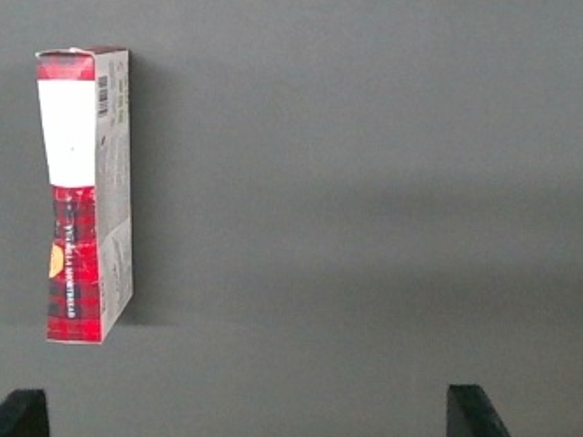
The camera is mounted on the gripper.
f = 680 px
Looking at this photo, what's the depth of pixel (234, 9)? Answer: The distance between the lens and pixel (234, 9) is 513 millimetres.
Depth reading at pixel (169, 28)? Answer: The image puts pixel (169, 28) at a depth of 516 millimetres.
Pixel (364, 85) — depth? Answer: Pixel (364, 85) is at a depth of 529 millimetres.
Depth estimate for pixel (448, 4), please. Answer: Measured from the camera, pixel (448, 4) is 512 millimetres away.
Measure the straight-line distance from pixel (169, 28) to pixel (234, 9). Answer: The estimated distance from pixel (234, 9) to pixel (169, 28) is 52 millimetres.
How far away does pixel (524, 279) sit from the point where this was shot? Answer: Along the camera's viewing axis, pixel (524, 279) is 570 millimetres out.
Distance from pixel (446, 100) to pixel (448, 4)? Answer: Straight-line distance, pixel (448, 4) to pixel (446, 100): 74 millimetres.
